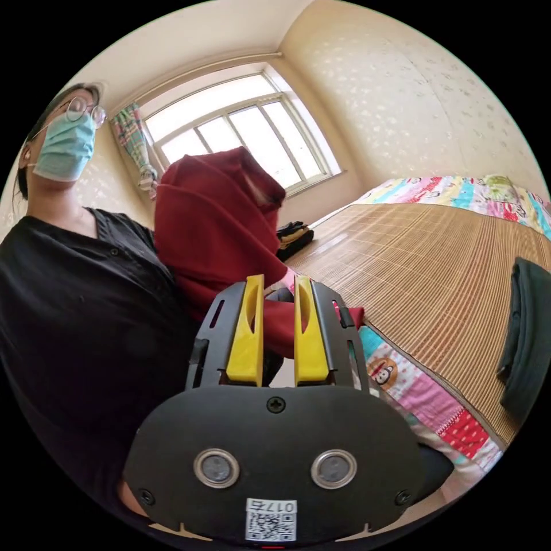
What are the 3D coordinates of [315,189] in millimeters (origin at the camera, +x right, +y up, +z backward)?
(612, 1332, -2076)

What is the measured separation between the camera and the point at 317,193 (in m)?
2.094

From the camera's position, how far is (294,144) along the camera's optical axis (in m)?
1.989

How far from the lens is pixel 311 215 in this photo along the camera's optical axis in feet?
7.186

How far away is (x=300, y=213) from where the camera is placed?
216.1cm

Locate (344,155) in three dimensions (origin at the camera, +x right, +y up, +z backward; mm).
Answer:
(1099, 1961, -1915)

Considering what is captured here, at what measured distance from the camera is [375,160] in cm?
164.4

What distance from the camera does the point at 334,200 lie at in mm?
2152

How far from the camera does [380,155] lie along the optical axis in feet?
4.970

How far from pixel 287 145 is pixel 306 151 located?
330 millimetres

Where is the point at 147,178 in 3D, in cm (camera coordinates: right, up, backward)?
(-155.1, 125.3, -133.9)

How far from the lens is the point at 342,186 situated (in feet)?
6.860

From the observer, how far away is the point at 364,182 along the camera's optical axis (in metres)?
2.097
